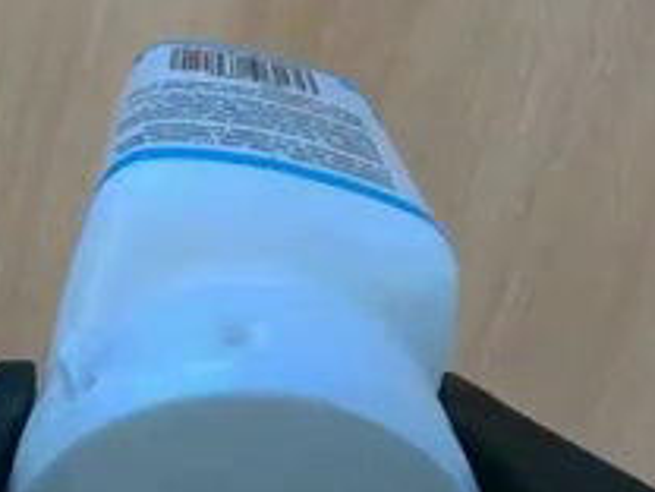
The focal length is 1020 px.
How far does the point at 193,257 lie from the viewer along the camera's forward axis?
0.089m

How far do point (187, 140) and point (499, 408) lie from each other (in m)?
0.038

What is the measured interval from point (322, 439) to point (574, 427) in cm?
12.9

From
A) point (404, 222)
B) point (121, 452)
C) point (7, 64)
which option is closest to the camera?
point (121, 452)

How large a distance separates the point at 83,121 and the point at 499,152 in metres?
0.074

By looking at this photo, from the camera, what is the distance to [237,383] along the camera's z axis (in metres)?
0.072

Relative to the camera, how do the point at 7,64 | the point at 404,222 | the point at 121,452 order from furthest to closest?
the point at 7,64 > the point at 404,222 > the point at 121,452

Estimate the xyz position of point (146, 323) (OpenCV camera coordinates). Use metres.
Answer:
(-0.015, 0.006, 0.082)

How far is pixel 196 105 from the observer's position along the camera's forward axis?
0.107 m

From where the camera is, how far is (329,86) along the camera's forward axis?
0.127 m

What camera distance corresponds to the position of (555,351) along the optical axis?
19.1 cm

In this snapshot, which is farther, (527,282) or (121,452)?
(527,282)

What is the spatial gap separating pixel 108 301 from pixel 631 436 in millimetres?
131

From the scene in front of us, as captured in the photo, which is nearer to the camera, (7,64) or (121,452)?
(121,452)

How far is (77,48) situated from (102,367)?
0.383ft

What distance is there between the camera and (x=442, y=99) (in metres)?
0.182

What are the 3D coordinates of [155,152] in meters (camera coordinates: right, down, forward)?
(-0.016, -0.009, 0.094)

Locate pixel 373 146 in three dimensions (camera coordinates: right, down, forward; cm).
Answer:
(0.4, -1.1, 11.2)

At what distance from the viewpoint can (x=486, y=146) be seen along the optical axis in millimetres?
184

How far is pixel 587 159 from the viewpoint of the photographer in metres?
0.184

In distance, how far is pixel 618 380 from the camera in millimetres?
191

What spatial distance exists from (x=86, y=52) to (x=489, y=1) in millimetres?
71

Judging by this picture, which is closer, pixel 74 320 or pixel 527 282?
pixel 74 320
